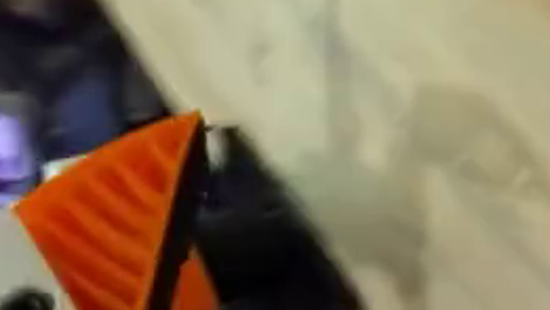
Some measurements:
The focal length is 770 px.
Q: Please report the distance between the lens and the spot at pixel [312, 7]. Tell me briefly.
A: The spot at pixel [312, 7] is at a depth of 47.0 centimetres.
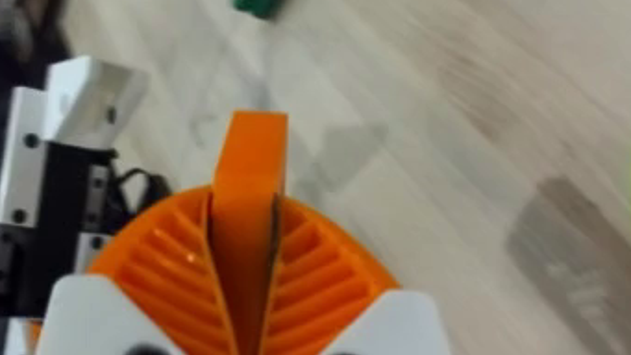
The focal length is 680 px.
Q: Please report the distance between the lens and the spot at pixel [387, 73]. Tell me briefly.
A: The spot at pixel [387, 73] is at a depth of 41.4 centimetres.
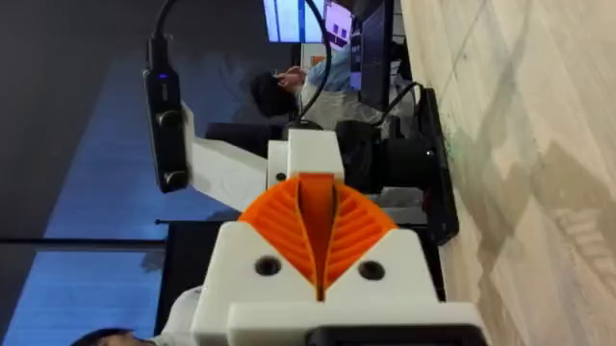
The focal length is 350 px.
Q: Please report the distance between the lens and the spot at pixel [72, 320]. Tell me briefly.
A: The spot at pixel [72, 320] is at a depth of 216.9 centimetres.
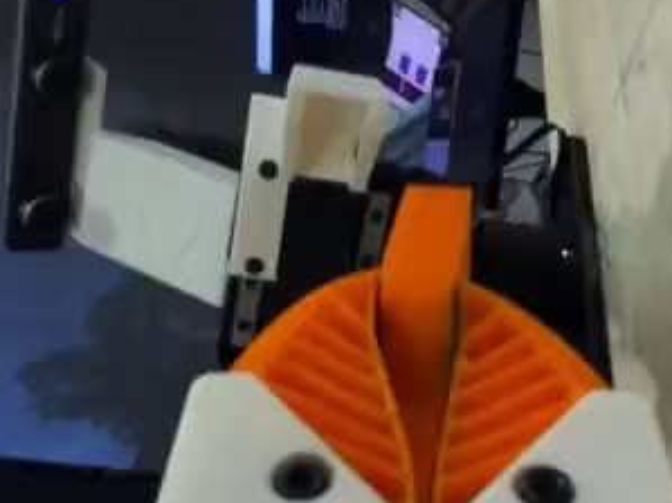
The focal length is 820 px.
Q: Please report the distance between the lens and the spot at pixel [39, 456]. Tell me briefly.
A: The spot at pixel [39, 456] is at a depth of 233.6 centimetres.
